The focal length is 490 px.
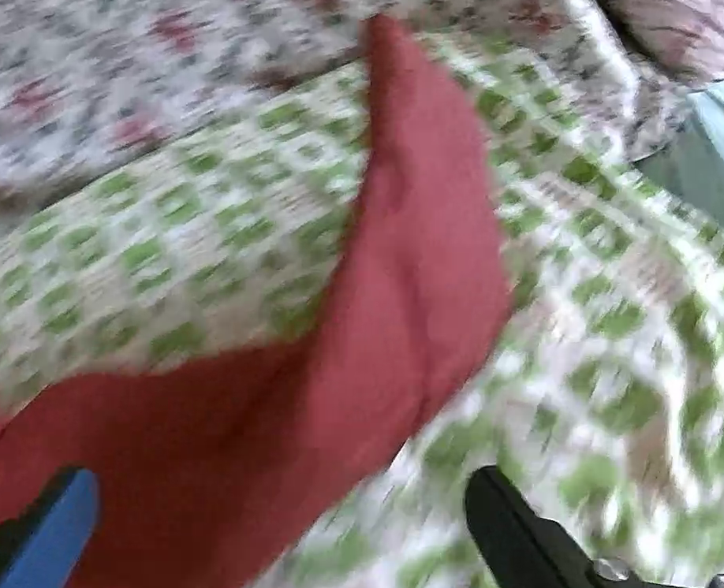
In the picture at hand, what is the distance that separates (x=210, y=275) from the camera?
32.8 cm

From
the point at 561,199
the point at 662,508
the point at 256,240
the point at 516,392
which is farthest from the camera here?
the point at 256,240

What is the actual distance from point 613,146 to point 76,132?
0.45 meters

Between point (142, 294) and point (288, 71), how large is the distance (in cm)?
24.7

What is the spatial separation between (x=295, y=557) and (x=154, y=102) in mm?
383

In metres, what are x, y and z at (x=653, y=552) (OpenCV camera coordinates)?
(0.129, 0.102, 0.157)

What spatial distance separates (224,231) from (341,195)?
0.299 ft

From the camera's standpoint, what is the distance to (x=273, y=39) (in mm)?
400

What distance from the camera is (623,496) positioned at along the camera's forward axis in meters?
0.18

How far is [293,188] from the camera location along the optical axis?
14.15 inches

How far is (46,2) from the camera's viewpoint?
0.30 metres

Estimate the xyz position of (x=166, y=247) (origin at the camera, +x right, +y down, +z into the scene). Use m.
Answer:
(-0.149, -0.038, 0.349)

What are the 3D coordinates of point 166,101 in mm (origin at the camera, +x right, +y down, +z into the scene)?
(-168, -178, 388)

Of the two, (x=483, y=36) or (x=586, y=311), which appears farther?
(x=483, y=36)

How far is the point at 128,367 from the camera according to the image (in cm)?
29.2

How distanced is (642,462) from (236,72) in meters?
0.42

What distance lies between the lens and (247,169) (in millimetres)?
380

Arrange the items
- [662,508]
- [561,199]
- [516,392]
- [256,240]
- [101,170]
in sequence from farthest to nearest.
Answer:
[101,170], [256,240], [561,199], [516,392], [662,508]

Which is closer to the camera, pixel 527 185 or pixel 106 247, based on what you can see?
pixel 527 185

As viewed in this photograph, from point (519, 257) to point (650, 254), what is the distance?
0.278ft

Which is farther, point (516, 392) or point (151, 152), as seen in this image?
point (151, 152)

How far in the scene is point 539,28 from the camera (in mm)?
394

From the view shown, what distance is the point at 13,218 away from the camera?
1.172 ft
